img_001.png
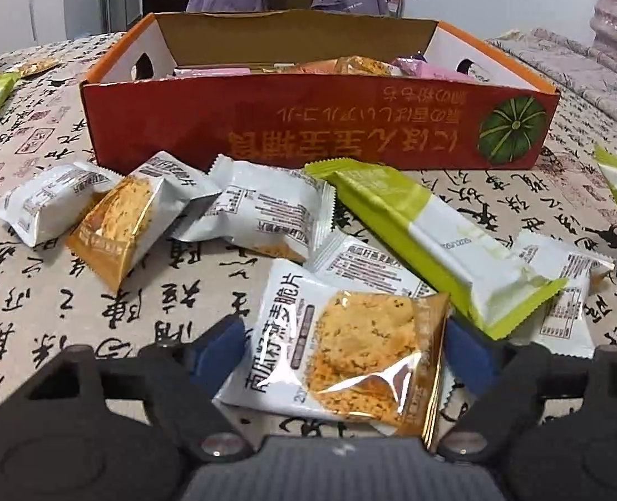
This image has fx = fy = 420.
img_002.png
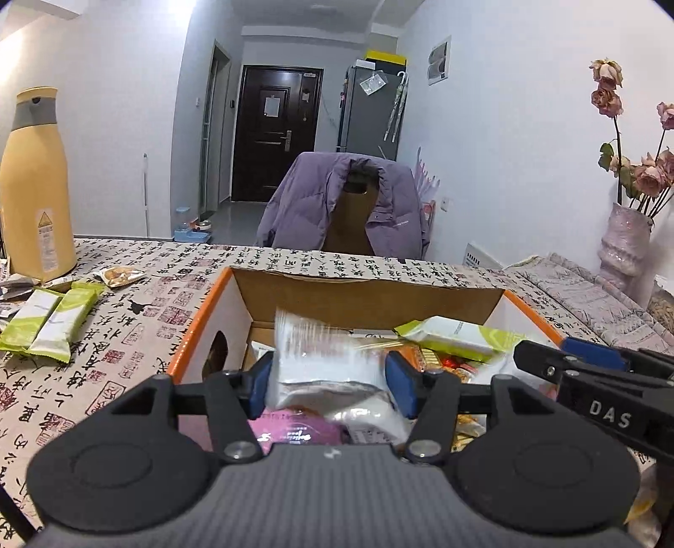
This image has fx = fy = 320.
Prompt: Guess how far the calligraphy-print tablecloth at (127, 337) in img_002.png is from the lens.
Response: 286 millimeters

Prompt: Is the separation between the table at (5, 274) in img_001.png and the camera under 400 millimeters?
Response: yep

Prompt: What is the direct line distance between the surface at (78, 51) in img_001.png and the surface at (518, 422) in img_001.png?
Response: 673 millimeters

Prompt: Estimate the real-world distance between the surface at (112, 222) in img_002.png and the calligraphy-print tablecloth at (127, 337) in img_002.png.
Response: 2791 millimeters

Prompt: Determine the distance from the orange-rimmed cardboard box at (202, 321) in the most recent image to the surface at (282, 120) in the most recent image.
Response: 4630 millimeters

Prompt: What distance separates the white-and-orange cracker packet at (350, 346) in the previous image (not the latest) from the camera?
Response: 145 millimeters

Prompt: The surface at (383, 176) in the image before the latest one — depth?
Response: 242 millimeters

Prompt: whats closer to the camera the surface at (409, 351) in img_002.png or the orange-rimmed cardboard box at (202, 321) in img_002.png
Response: the orange-rimmed cardboard box at (202, 321) in img_002.png

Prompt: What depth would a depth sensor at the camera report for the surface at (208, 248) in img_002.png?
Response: 563 millimeters

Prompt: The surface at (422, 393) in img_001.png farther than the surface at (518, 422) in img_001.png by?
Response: 71 millimeters

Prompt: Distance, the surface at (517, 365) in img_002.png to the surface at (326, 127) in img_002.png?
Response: 4704 millimeters

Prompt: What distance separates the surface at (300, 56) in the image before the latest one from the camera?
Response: 427 millimeters

